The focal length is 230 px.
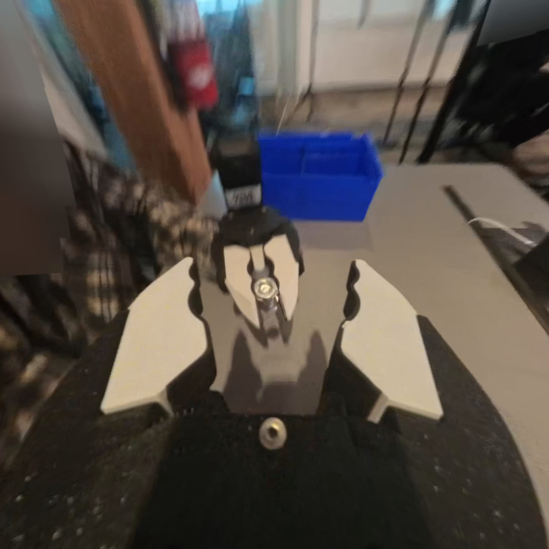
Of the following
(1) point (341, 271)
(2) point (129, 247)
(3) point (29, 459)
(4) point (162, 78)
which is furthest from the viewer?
(4) point (162, 78)

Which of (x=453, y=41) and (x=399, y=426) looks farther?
(x=453, y=41)

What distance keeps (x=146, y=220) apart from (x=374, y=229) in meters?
0.432

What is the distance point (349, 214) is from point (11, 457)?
23.05 inches

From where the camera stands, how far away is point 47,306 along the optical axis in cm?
28.3

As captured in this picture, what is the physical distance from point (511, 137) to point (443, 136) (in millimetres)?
662

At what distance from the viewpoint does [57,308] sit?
29.3cm

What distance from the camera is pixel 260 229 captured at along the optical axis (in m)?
0.252

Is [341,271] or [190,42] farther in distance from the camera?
[190,42]

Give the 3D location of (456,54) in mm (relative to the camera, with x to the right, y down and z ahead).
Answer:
(2807, -3393, 3552)

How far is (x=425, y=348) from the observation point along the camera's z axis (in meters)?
0.074

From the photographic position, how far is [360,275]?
108 mm

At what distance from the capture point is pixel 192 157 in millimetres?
743

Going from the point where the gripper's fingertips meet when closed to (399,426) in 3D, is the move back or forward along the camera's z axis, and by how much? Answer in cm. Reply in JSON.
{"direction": "back", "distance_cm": 8.9}

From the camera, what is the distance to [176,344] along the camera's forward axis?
73 millimetres

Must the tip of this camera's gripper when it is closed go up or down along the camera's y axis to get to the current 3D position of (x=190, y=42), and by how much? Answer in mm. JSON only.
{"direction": "up", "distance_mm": 529}

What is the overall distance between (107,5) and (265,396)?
0.795 metres

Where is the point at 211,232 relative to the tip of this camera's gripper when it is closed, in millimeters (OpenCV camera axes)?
(-99, -56, 215)

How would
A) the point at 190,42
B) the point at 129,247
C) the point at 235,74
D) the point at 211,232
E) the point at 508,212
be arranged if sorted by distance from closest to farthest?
the point at 211,232, the point at 129,247, the point at 508,212, the point at 190,42, the point at 235,74

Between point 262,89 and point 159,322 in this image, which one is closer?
point 159,322

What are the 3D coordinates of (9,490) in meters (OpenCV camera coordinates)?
(-0.050, 0.041, 0.044)

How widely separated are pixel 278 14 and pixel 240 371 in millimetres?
4720

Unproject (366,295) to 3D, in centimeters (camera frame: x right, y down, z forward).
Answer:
(3.8, 0.9, 9.6)

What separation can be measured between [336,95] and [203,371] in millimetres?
4984

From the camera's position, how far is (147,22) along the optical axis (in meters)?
0.514

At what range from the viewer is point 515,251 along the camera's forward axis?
400mm

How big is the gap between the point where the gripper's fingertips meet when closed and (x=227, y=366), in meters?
0.213
